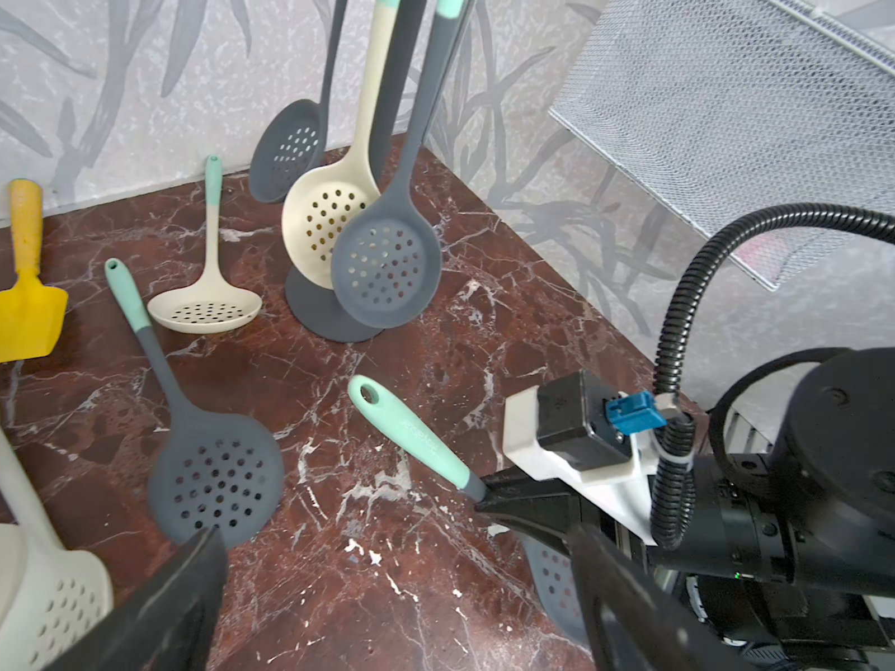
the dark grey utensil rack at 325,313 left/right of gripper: Left.
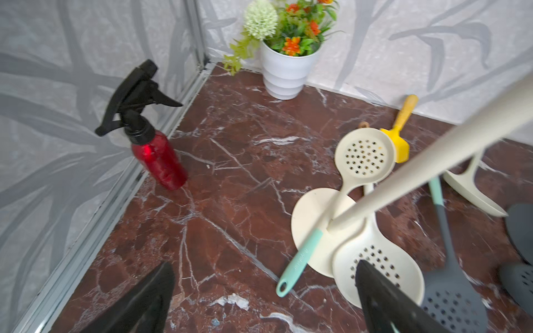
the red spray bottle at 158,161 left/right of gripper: Left.
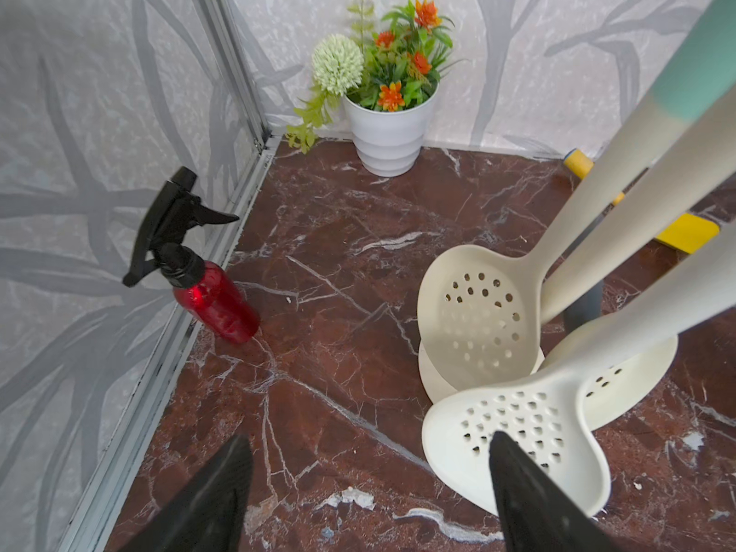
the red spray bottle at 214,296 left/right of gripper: Left.
